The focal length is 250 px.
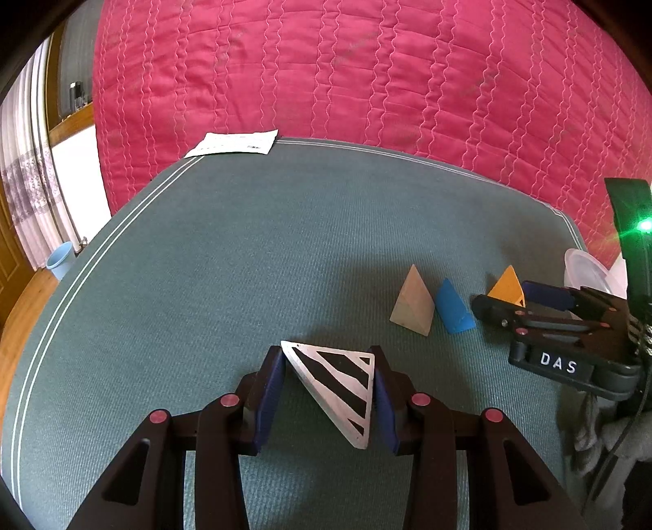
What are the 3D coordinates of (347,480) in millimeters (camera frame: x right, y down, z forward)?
(10, 93, 93)

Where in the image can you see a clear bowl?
(585, 268)

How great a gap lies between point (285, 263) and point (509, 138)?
1.670ft

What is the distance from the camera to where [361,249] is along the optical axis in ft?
0.67

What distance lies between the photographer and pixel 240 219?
0.22 m

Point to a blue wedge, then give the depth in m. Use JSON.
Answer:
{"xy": [452, 306], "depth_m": 0.150}

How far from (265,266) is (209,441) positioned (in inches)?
5.48

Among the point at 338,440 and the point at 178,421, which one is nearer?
the point at 178,421

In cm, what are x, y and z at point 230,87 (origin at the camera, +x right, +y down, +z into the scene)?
(-18.1, -37.1, 33.4)

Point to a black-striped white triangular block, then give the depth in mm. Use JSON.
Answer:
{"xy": [340, 385], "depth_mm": 96}

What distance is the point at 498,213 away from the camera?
0.976 ft

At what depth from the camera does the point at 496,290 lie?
0.536 feet

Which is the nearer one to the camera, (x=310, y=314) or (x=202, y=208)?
(x=310, y=314)

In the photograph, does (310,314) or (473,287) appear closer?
(310,314)

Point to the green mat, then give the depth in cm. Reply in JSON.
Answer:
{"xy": [244, 265], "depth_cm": 17.9}

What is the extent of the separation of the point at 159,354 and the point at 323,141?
1.357 ft

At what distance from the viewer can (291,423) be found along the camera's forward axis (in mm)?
111

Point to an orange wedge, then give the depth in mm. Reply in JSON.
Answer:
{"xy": [507, 287], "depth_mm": 150}

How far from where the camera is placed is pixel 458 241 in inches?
9.11

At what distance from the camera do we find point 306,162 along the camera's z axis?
1.060 ft

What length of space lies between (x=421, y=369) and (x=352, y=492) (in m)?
0.08

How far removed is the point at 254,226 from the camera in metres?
0.21

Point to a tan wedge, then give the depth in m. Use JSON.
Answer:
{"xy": [412, 304], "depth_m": 0.144}
